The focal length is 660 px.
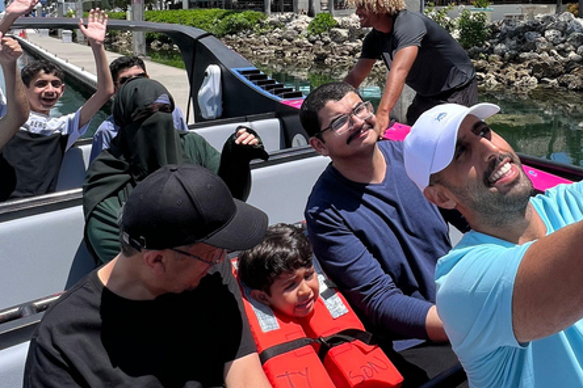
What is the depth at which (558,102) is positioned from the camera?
46.6 feet

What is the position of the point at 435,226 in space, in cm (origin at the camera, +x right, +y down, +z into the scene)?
(47, 10, 210)

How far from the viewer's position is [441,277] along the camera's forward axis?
3.68 ft

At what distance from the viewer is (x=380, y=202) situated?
208 cm

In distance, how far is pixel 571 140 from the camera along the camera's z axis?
1033 centimetres

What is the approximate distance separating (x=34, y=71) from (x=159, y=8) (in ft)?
192

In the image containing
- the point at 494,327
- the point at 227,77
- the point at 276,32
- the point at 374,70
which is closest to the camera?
the point at 494,327

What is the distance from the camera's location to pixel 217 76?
4.83m

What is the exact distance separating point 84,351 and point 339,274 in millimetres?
769

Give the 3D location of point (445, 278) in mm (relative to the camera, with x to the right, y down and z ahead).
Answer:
(257, 141, 1077)

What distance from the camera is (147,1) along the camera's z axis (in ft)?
180

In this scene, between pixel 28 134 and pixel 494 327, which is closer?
pixel 494 327

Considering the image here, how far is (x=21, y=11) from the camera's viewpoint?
3115 mm

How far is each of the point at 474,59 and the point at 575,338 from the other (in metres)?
19.4

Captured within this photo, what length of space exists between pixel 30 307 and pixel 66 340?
0.40 m

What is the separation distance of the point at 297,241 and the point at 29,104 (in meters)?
1.88

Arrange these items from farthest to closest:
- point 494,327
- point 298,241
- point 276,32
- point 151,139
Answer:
point 276,32 > point 151,139 > point 298,241 > point 494,327

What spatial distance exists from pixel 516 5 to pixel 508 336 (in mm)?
29209

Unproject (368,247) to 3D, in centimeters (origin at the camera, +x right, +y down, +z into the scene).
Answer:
(24, 16, 201)

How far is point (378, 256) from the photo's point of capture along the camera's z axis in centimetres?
200

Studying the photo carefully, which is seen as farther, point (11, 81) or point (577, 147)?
point (577, 147)

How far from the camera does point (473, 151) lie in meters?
1.20

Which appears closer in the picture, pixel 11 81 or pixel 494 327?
pixel 494 327
